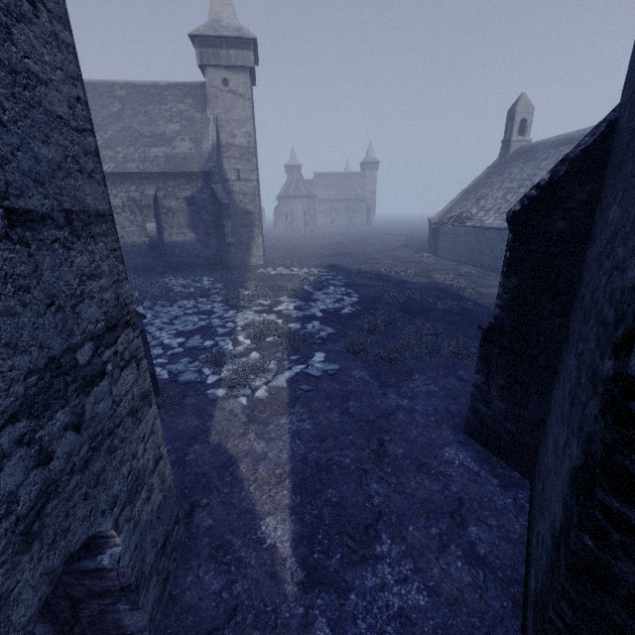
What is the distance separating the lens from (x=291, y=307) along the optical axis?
14.3m

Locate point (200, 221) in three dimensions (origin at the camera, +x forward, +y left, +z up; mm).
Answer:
(22922, 8417, 6912)

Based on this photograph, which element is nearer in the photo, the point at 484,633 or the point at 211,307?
the point at 484,633

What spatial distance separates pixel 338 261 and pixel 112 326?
2535 cm

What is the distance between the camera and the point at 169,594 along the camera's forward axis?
3.65 meters

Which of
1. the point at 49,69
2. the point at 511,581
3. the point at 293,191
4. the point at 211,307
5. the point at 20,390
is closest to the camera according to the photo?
the point at 20,390

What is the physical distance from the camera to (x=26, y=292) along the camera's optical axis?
6.20 feet

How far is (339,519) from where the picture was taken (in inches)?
177

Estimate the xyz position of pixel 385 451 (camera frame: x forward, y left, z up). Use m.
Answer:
(5.73, -1.23, -2.43)

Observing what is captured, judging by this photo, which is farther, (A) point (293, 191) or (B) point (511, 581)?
(A) point (293, 191)

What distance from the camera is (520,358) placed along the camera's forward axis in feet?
16.0

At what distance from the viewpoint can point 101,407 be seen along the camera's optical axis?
258 cm

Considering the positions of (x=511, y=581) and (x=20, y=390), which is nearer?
(x=20, y=390)

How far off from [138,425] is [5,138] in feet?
8.24

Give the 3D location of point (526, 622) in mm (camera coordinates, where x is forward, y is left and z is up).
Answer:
(3072, -2021, -2952)

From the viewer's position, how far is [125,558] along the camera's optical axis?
2.81 metres

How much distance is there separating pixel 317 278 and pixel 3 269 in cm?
1918

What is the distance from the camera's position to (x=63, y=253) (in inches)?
88.0

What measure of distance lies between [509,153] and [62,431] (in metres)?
34.9

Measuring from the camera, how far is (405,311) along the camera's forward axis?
13.6 m

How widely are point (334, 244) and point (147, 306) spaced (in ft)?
96.8

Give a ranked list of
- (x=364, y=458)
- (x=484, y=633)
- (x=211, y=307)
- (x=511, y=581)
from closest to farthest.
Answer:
(x=484, y=633) < (x=511, y=581) < (x=364, y=458) < (x=211, y=307)

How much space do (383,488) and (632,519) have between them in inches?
147
